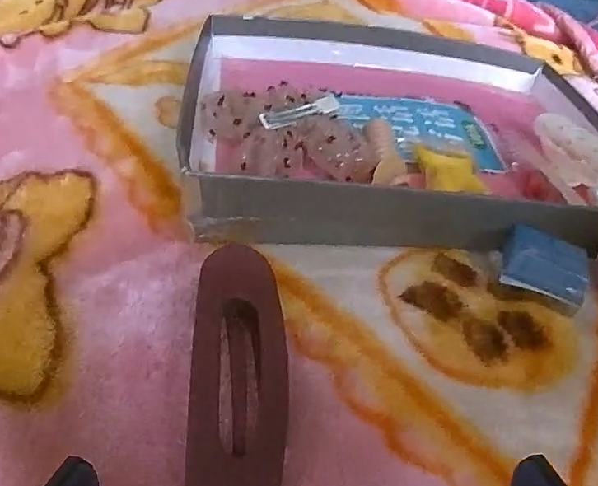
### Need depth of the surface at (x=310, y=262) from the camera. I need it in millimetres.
235

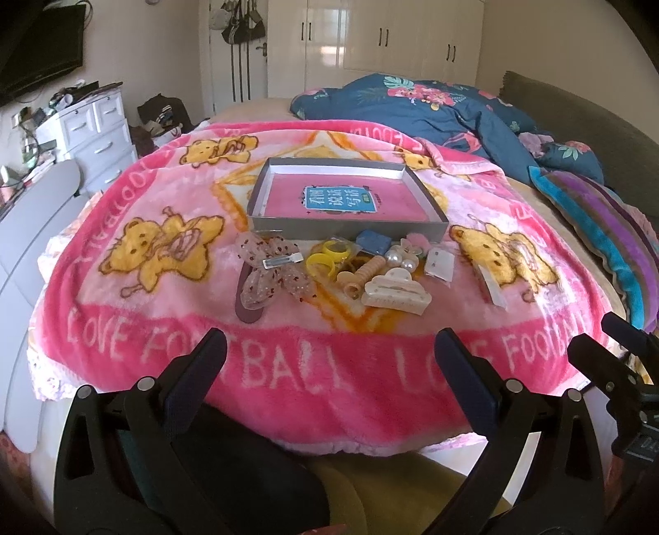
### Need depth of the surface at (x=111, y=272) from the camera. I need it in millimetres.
273

